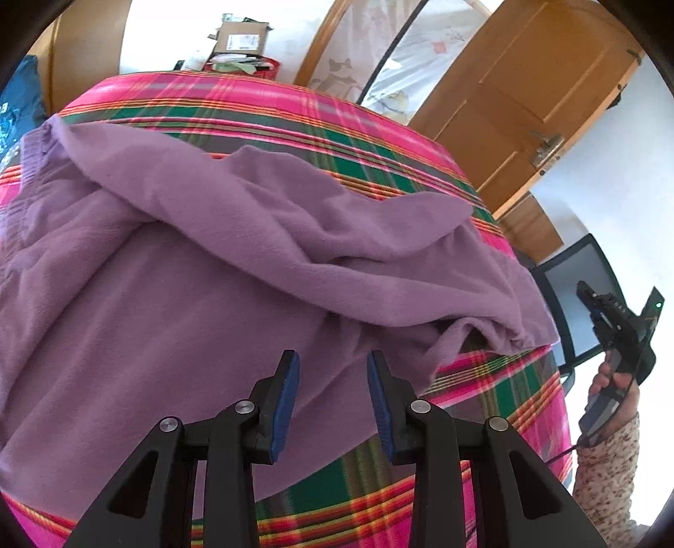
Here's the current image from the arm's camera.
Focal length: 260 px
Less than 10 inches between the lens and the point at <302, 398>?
Yes.
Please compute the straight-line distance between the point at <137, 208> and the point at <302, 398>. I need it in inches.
~5.4 inches.
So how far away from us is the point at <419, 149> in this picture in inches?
~16.7 inches.
